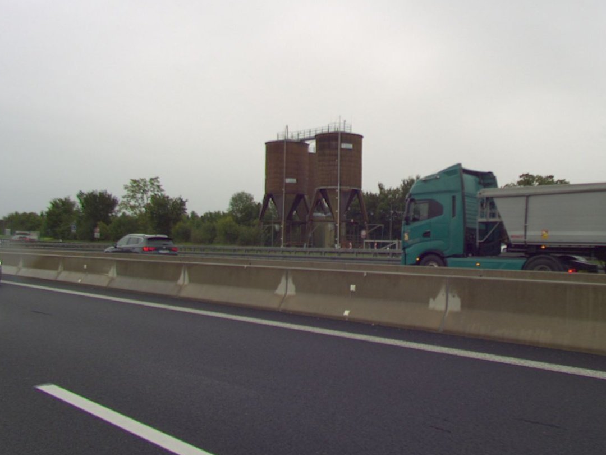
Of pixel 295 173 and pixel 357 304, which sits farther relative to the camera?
pixel 295 173

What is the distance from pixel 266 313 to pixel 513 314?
4.78 meters

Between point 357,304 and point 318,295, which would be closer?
point 357,304

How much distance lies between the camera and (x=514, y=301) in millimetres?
7287

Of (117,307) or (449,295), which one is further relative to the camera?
(117,307)

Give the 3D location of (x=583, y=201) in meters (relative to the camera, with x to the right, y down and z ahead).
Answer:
(7.77, -0.71, 14.95)

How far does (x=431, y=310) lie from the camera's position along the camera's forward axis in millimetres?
8241

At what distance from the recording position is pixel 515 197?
1644 cm

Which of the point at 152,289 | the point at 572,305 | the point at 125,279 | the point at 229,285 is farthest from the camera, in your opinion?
the point at 125,279

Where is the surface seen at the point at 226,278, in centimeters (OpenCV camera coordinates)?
(-157, 103, 1189)

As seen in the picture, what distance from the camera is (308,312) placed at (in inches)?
387

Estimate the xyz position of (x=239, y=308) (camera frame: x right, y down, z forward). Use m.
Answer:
(-1.24, 1.57, 11.28)

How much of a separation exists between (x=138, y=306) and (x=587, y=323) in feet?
29.0

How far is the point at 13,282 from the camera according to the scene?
18.8 m

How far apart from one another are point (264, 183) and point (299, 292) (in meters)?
70.9

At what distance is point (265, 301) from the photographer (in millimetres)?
10787

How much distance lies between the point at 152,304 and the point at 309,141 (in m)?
67.6

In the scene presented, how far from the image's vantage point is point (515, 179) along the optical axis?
16412 millimetres

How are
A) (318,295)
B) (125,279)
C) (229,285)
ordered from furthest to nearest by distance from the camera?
(125,279), (229,285), (318,295)

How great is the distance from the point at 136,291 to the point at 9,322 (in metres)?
4.33

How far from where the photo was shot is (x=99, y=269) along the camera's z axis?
16180 mm

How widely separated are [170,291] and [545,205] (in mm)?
10677

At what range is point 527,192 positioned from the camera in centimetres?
1767
